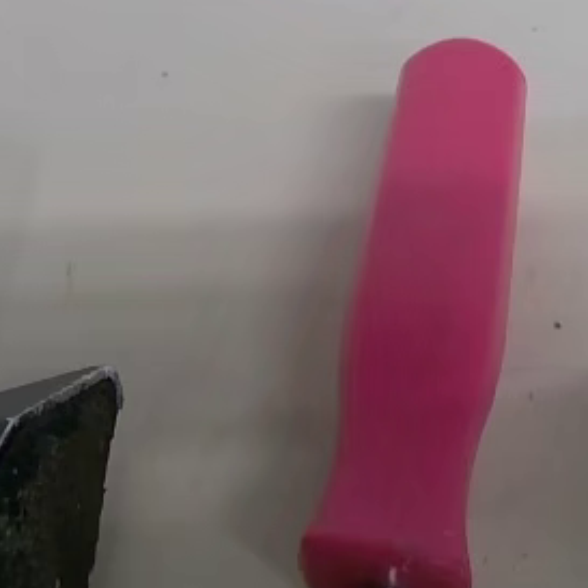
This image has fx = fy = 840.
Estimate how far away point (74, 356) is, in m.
0.119
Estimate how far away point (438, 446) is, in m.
0.091
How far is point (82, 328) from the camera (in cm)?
12.2
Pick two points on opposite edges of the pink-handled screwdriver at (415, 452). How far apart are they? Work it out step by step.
Physical span ≈ 1.5 cm
Edge pixels: (338, 442), (472, 461)
Span in pixels = √((472 − 338)² + (461 − 442)²) = 135 px
